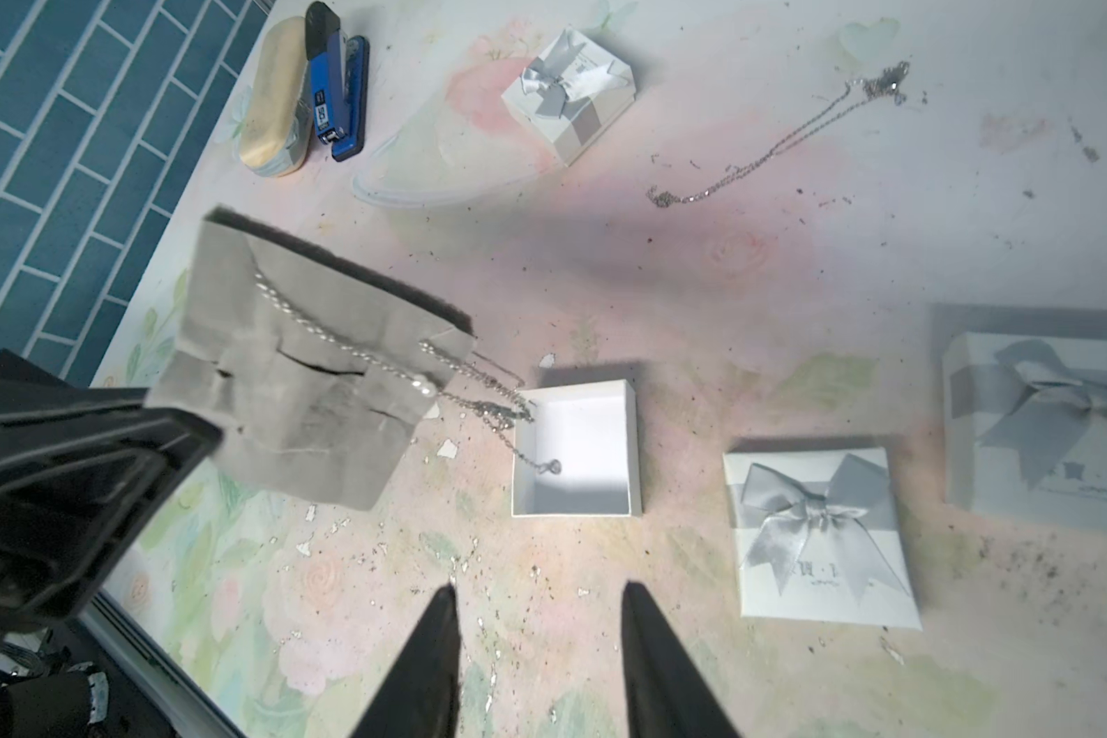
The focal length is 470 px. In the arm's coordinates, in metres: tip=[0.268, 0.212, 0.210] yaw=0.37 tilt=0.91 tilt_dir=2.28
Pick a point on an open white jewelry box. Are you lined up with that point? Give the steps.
Open white jewelry box: pixel (577, 444)
Going straight down, the gripper lands at: (672, 561)
Error right in the image ≈ -0.053 m
Error up in the image ≈ 0.063 m
Image right, in the arm's axes = (cos(yaw), sin(yaw)) = (cos(0.37), sin(0.37)) = (0.932, 0.362)
Image up, in the arm's axes = (-sin(yaw), cos(yaw)) = (-0.362, 0.932)
Move = error right × image right + error up × image up = -0.053 × (0.932, 0.362) + 0.063 × (-0.362, 0.932) = (-0.072, 0.040) m
Goal = tip + move = (0.268, 0.212) + (-0.072, 0.040) = (0.196, 0.252) m
Length of the move = √((-0.072)² + 0.040²) = 0.082 m
Lined up (within 0.02 m)? 0.082 ≥ 0.02, so no
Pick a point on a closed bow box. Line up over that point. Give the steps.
Closed bow box: pixel (570, 89)
Going straight down, the gripper lands at: (672, 561)
Error right in the image ≈ -0.037 m
Error up in the image ≈ 0.305 m
Image right, in the arm's axes = (cos(yaw), sin(yaw)) = (cos(0.37), sin(0.37)) = (0.932, 0.362)
Image up, in the arm's axes = (-sin(yaw), cos(yaw)) = (-0.362, 0.932)
Move = error right × image right + error up × image up = -0.037 × (0.932, 0.362) + 0.305 × (-0.362, 0.932) = (-0.145, 0.271) m
Goal = tip + move = (0.268, 0.212) + (-0.145, 0.271) = (0.123, 0.483) m
Length of the move = √((-0.145)² + 0.271²) = 0.307 m
Lined up already (within 0.02 m)? 0.307 ≥ 0.02, so no
